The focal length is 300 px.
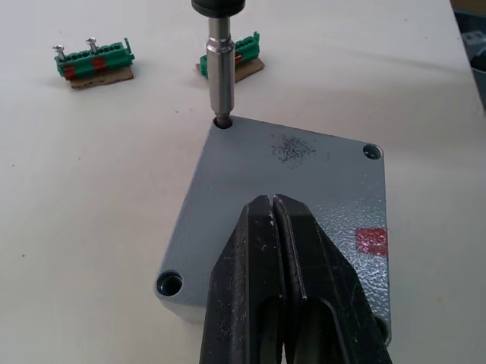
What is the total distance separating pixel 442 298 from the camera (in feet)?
0.452

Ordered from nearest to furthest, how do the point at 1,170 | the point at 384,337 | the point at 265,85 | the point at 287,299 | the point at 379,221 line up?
1. the point at 287,299
2. the point at 384,337
3. the point at 379,221
4. the point at 1,170
5. the point at 265,85

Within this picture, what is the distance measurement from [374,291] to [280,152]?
59mm

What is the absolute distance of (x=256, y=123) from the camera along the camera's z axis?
12.5 centimetres

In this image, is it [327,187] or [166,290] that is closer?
[166,290]

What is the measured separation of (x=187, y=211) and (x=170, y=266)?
0.063 ft

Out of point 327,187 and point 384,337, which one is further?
point 327,187

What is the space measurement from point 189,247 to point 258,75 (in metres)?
0.156

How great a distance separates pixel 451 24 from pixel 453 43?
0.028 m

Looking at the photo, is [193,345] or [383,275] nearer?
[383,275]

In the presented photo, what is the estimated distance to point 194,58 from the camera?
0.221 m

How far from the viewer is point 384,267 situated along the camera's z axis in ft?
0.325

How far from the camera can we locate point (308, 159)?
0.118m

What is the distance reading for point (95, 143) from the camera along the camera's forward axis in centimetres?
17.7

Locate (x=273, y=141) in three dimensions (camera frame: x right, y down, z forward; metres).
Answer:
(0.012, -0.016, 0.121)

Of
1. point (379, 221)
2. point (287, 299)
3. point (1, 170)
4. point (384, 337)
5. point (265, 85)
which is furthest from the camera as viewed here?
point (265, 85)

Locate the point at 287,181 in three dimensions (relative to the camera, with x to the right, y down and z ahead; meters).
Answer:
(0.016, 0.000, 0.113)

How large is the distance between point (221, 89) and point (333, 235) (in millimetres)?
65

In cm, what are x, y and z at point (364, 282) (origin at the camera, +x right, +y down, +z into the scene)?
(3.9, 3.3, 9.6)

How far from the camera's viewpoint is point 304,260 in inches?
2.53

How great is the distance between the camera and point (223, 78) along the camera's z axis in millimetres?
103

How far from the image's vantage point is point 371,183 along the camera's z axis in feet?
0.378

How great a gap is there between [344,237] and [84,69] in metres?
0.192
